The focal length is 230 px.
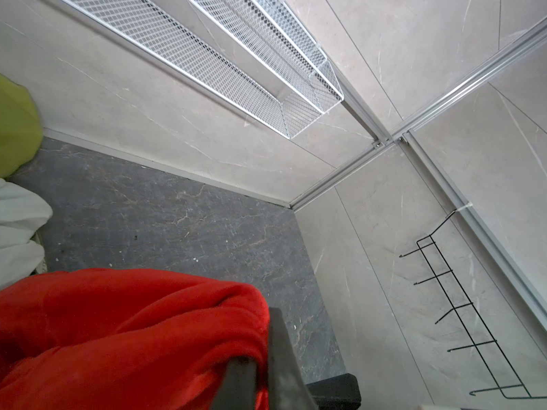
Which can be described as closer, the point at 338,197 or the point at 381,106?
the point at 381,106

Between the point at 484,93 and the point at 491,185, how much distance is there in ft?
0.81

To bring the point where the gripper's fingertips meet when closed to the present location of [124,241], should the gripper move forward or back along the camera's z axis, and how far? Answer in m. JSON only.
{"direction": "forward", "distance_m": 0.327}

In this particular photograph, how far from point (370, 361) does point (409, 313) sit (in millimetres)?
190

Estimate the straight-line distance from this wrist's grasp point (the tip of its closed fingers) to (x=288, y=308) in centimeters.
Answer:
60.7

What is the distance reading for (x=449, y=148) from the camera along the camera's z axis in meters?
0.68

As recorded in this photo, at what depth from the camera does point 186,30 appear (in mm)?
358

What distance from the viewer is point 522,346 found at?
21.40 inches

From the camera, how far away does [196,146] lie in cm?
57.7

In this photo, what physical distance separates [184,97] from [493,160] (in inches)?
30.63

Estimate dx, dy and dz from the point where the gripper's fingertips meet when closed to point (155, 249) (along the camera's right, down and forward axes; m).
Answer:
(-0.236, 0.037, 0.362)

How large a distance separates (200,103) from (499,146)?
0.76 m

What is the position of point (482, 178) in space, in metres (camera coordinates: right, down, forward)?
(0.547, -0.067, 0.627)

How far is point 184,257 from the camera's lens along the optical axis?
497 millimetres

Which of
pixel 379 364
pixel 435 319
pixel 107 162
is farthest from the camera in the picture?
pixel 379 364

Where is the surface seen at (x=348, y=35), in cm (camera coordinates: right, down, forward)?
(15.0, -32.1, 45.6)

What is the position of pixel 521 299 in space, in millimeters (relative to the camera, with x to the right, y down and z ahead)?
(555, 198, 552)

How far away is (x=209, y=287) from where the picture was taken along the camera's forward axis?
0.10 metres

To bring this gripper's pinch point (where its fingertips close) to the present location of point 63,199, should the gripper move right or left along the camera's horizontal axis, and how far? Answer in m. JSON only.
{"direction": "left", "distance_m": 0.359}

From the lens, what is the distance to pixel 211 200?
63.8 cm

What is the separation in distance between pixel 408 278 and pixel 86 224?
2.645ft

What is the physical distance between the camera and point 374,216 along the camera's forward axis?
79.3cm

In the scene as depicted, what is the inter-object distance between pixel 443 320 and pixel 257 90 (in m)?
0.72

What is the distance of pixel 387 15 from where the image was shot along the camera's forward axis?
1.456ft

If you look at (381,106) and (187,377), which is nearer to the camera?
(187,377)

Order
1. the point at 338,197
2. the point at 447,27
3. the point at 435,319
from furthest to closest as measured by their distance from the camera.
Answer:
1. the point at 338,197
2. the point at 435,319
3. the point at 447,27

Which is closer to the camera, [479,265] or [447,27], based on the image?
[447,27]
